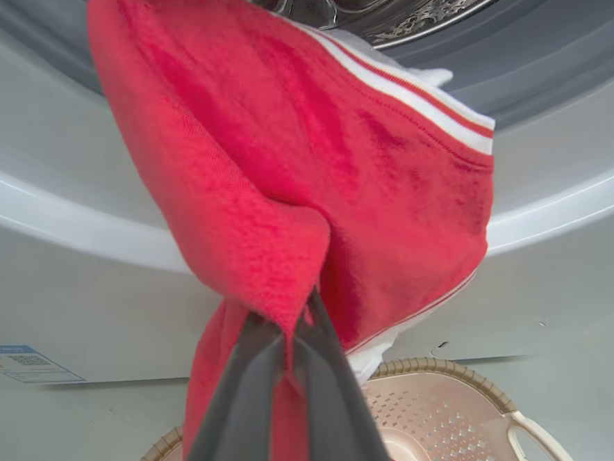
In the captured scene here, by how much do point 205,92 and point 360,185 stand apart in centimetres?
6.5

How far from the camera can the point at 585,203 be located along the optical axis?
0.19m

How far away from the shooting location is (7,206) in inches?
5.79

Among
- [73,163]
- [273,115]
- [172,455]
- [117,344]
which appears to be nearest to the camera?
[273,115]

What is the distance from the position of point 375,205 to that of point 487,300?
0.18 metres

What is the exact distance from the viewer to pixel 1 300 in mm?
189

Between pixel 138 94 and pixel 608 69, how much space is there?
18.0cm

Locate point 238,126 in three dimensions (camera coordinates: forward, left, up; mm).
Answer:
(115, 23, 35)

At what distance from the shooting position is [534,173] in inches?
7.24

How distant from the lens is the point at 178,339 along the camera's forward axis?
0.26 meters

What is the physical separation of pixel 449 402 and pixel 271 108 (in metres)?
0.27

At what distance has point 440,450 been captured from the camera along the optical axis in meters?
0.30

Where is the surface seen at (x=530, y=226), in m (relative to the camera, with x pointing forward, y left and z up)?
(0.196, -0.127, 0.002)

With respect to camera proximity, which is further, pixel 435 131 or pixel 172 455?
pixel 172 455

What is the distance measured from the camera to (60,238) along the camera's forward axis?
0.518 feet

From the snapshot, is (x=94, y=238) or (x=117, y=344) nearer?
(x=94, y=238)

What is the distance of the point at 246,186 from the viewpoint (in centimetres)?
10.5

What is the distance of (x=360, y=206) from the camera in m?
0.14

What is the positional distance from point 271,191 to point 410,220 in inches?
2.51

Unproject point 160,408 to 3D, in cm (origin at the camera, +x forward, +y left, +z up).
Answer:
(34.2, 15.7, -19.0)

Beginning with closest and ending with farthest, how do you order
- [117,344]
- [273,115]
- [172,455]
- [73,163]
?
[273,115]
[73,163]
[172,455]
[117,344]

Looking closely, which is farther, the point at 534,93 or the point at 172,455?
the point at 172,455

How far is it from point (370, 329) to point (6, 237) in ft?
0.57
